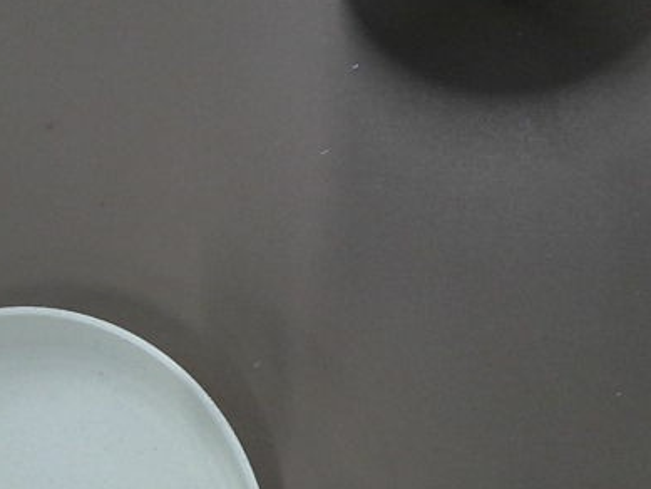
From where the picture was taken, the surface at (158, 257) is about thirty-one centimetres away.
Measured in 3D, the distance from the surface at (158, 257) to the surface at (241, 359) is five centimetres.
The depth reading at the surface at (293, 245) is thirty centimetres.
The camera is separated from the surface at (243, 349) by twenty-nine centimetres.
